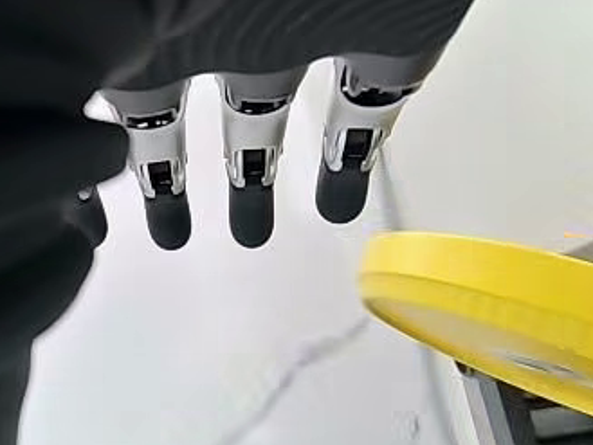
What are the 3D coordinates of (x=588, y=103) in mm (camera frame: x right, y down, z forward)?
(155, -64, 347)

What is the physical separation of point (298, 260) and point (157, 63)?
0.56 meters

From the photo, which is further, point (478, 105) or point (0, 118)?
point (478, 105)

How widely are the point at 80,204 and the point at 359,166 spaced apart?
3.20 inches

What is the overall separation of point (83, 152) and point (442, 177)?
0.61 metres

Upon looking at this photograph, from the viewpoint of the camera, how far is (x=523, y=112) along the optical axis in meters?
0.43

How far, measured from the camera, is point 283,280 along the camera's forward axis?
2.124 ft

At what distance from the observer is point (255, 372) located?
64.0 centimetres

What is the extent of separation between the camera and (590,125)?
346mm

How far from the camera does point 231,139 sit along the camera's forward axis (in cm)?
16.4

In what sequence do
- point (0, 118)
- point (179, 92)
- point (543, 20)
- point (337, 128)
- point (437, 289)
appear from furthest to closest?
point (543, 20), point (437, 289), point (337, 128), point (179, 92), point (0, 118)

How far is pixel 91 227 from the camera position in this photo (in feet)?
0.49

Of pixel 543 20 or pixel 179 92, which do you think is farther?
pixel 543 20

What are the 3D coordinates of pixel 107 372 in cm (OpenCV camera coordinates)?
(-22.1, 17.7, 63.9)

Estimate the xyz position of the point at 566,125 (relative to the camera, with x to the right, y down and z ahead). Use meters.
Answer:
(0.155, -0.057, 0.374)

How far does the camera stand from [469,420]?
1.865ft

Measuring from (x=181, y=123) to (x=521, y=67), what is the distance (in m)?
0.35

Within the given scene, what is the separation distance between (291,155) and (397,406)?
29.6cm

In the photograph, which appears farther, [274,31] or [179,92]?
[179,92]

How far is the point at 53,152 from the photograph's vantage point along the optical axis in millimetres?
61

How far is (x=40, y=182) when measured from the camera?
6.0 centimetres

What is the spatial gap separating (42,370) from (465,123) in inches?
21.01

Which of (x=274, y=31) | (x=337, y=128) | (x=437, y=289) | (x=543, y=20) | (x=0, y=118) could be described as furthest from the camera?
(x=543, y=20)
